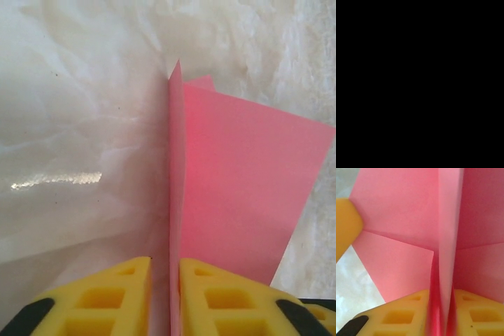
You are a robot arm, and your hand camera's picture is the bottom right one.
By how much should the gripper move forward to bring its tips level with the pink paper at pixel (402, 194)?
A: 4 centimeters
B: 7 centimeters
C: 2 centimeters
A

In order to align with the pink paper at pixel (402, 194), should the arm translate left or right?
A: left
B: right
A

Up or down in the image to point at the pink paper at pixel (402, 194)?
A: down
B: up
B

